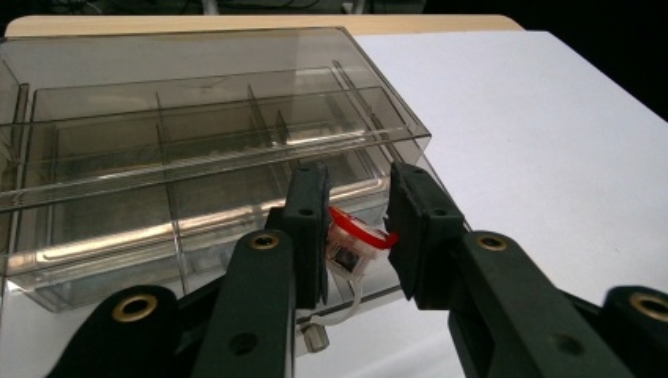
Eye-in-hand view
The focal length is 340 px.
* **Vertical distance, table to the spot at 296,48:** 0.089 metres
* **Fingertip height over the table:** 0.144 metres
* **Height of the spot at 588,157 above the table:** 0.000 metres
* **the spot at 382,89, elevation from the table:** 0.102 metres
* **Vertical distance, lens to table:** 0.236 metres
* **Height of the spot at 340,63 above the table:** 0.080 metres
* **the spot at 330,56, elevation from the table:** 0.082 metres
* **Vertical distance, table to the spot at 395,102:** 0.102 metres
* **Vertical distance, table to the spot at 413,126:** 0.103 metres
